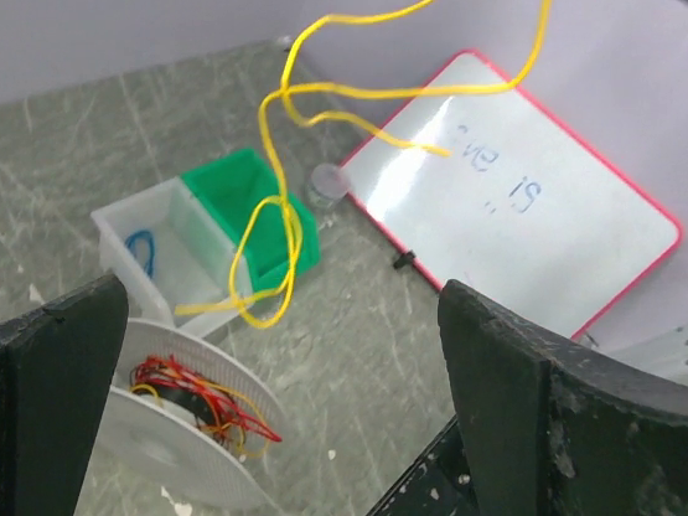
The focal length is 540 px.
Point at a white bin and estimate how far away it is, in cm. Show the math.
Position in the image: (163, 211)
Endpoints: (128, 198), (221, 325)
Size in pixels = sqrt((221 - 128)**2 + (325 - 198)**2) = 157 px
Actual size ~ 18.5 cm
Distance = focal length * actual size / size in pixels = 540 * 18.5 / 157 = 63.6 cm
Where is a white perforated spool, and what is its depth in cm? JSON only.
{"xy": [151, 435], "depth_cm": 44.9}
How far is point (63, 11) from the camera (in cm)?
69.5
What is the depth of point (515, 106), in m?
0.804
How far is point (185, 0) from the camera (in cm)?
82.5
